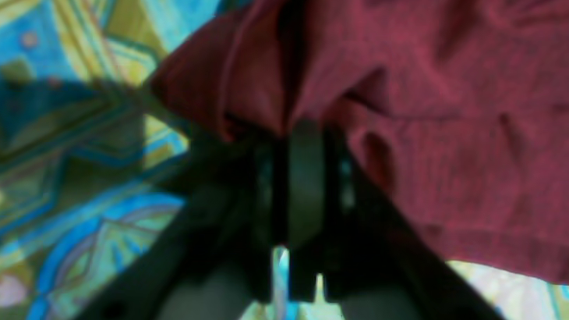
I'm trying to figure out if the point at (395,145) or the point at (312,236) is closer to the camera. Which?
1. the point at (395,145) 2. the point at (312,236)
2. the point at (312,236)
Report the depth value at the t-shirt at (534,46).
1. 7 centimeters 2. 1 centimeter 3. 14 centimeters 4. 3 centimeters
3. 14 centimeters
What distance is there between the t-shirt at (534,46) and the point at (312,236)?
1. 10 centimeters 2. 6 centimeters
1. 10 centimeters
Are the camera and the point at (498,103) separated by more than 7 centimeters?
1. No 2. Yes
2. Yes
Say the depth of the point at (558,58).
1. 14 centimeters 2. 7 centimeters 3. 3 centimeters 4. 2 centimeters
1. 14 centimeters
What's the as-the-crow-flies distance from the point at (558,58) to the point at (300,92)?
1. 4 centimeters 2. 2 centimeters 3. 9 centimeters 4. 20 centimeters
3. 9 centimeters
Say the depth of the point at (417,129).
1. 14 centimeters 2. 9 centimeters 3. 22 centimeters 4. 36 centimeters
1. 14 centimeters
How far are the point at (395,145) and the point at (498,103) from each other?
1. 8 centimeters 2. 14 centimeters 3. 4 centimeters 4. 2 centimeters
3. 4 centimeters
